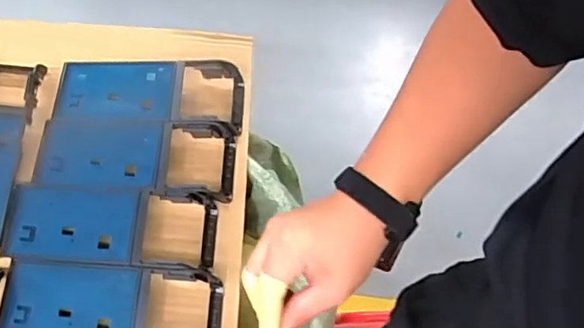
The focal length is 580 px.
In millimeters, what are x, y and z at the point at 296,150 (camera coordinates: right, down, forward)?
(4, -26, 1081)

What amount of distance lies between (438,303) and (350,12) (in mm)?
861

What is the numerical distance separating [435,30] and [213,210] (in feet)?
0.912

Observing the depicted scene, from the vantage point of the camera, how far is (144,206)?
57.1cm

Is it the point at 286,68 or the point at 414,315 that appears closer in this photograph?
the point at 414,315

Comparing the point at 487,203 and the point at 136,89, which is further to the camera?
the point at 487,203

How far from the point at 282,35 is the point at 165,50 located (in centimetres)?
54.0

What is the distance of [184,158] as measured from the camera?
621 millimetres

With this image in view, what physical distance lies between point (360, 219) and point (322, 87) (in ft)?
2.374

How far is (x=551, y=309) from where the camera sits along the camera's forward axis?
353 millimetres

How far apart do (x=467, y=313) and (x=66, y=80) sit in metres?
0.455

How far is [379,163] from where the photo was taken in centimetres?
47.3

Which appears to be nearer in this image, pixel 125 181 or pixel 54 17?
pixel 125 181

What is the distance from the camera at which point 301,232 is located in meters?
0.433

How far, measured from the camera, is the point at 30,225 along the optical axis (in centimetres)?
55.6

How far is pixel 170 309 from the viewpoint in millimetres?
565

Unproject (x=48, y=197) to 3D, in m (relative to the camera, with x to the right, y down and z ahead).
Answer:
(-0.246, 0.034, 0.568)

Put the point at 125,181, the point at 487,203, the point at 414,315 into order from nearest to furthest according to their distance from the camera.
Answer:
the point at 414,315 → the point at 125,181 → the point at 487,203

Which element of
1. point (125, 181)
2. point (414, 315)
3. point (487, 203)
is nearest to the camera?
point (414, 315)

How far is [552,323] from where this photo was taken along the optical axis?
0.353 meters

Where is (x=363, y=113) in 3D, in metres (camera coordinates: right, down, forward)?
(0.130, -0.098, 1.131)

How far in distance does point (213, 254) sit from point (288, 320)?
165mm

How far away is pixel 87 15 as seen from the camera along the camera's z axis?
3.778 ft
